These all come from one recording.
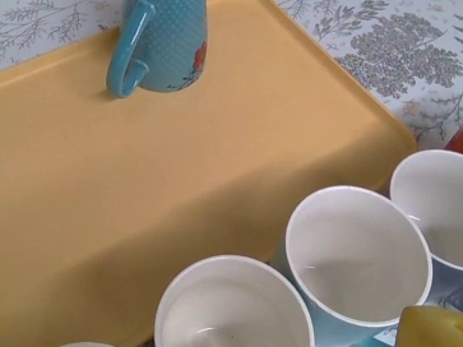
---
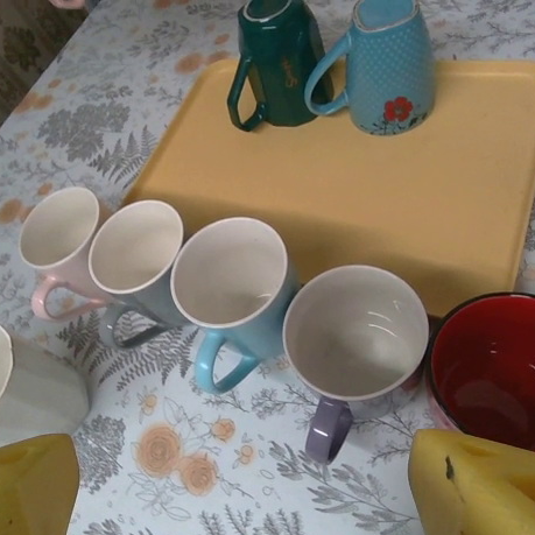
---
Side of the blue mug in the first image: left.
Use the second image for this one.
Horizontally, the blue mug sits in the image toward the right.
